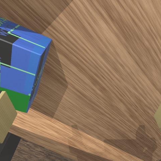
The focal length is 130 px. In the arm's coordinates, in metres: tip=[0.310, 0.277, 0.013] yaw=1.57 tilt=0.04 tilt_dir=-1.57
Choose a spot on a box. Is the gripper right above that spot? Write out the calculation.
Box: pixel (14, 60)
Where the gripper would land: (91, 52)
Gap right in the image ≈ -0.069 m
Gap up in the image ≈ 0.006 m, ignoring height (the point only appears below the landing spot because of the viewpoint)
Image right, in the arm's axes = (cos(yaw), sin(yaw)) = (cos(1.57), sin(1.57)) = (0.001, 1.000)
Image up, in the arm's axes = (-sin(yaw), cos(yaw)) = (-1.000, 0.001)
Move = gap right × image right + gap up × image up = -0.069 × (0.001, 1.000) + 0.006 × (-1.000, 0.001) = (-0.006, -0.069) m
New position = tip + move = (0.310, 0.277) + (-0.006, -0.069) = (0.304, 0.208) m
Length of the move = √((-0.006)² + (-0.069)²) = 0.069 m
Lined up (within 0.02 m)? 0.069 ≥ 0.02, so no
